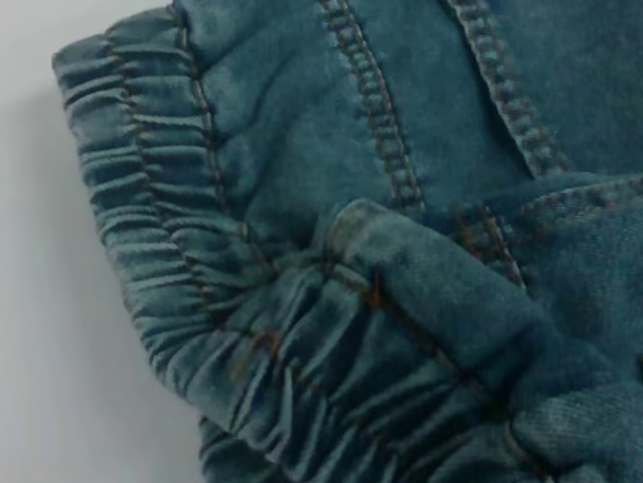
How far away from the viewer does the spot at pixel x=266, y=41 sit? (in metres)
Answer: 0.286
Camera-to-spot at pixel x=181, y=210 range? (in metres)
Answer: 0.270
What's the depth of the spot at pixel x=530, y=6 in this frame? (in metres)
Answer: 0.300
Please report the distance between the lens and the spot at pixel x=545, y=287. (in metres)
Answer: 0.257
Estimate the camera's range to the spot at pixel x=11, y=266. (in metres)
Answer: 0.275
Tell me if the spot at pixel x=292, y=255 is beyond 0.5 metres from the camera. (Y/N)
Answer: N
